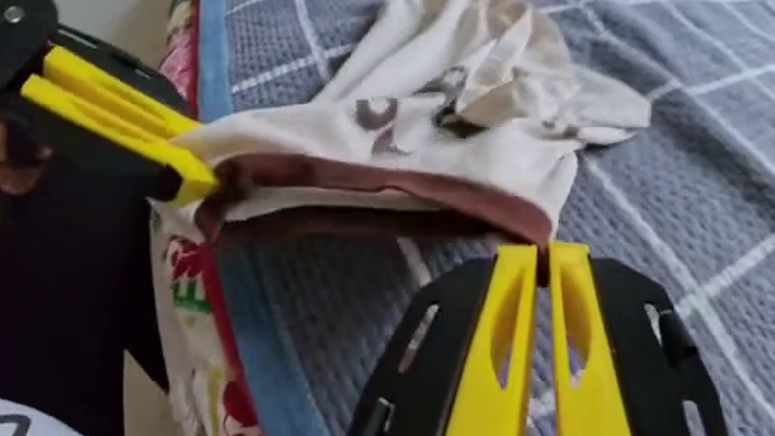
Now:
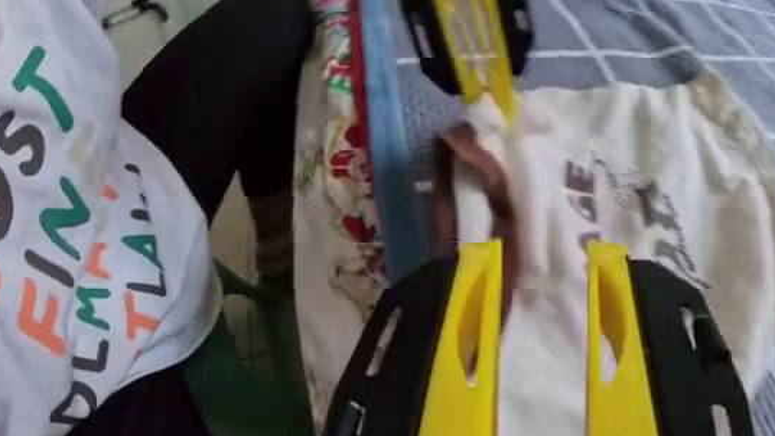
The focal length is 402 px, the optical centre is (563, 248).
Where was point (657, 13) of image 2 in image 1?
[619, 33]
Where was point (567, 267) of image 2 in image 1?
out of view
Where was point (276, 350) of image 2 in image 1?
out of view
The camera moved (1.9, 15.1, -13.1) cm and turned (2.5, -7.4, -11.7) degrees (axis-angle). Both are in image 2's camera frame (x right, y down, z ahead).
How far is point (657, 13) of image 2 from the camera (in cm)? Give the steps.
Same point in image 1: (619, 33)
Lens distortion: too large to triangulate
Depth by eye: about 52.9 cm
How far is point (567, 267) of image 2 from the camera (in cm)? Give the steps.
Same point in image 1: out of view, so can't triangulate
Depth by eye: about 26.9 cm
